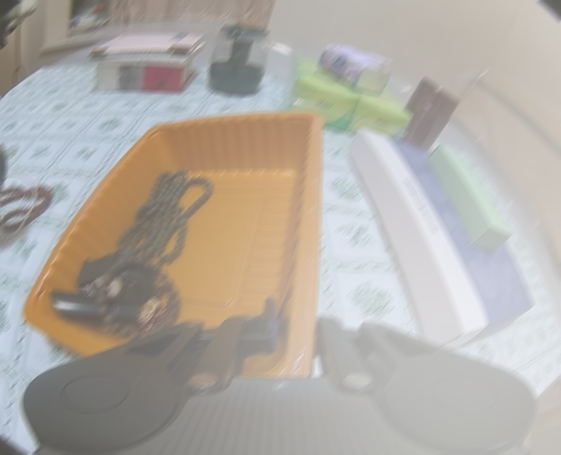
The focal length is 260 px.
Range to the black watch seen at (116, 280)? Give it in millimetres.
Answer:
roughly 156 mm
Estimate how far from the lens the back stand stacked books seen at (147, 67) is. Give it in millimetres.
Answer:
roughly 397 mm
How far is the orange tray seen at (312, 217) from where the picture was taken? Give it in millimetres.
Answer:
roughly 139 mm
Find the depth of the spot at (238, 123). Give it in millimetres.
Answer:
roughly 259 mm
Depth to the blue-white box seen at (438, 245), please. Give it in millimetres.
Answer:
roughly 263 mm
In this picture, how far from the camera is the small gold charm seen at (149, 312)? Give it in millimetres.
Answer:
roughly 170 mm
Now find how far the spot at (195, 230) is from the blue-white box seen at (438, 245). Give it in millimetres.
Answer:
roughly 265 mm
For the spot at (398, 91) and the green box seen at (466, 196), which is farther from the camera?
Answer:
the spot at (398, 91)
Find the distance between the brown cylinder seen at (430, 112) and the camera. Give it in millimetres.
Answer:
roughly 477 mm
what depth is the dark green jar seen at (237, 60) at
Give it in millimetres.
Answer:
roughly 438 mm
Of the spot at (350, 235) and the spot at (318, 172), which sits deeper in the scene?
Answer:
the spot at (350, 235)
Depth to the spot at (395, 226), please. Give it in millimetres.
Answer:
roughly 309 mm
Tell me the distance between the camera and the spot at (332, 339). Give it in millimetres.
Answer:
roughly 78 mm
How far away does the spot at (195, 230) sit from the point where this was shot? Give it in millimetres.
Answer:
roughly 238 mm
